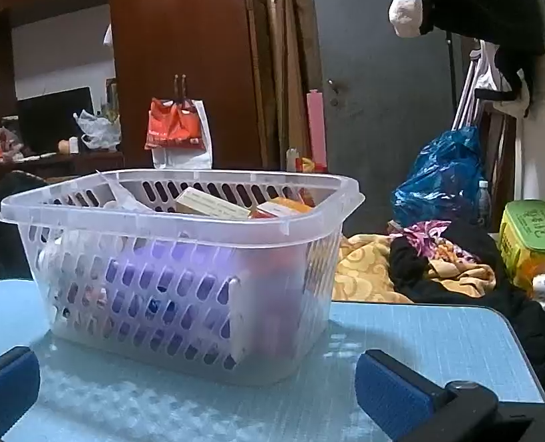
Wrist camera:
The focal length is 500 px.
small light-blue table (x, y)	(191,423)
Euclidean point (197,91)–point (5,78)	1.66 m
